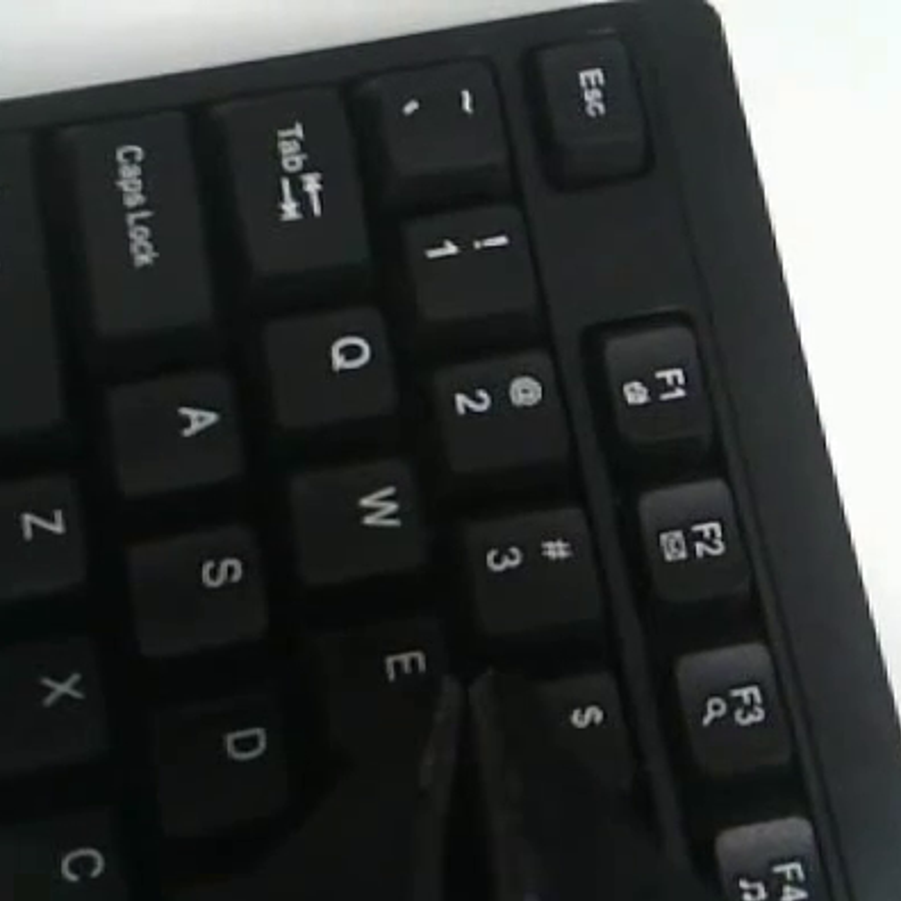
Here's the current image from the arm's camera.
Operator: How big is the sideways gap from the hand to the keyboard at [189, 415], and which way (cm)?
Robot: For the keyboard at [189, 415]: 3.1 cm left.
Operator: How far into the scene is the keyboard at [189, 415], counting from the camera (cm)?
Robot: Depth: 13.0 cm.
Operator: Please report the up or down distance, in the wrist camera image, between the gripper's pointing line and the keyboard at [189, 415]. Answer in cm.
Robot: Move 3.7 cm up.
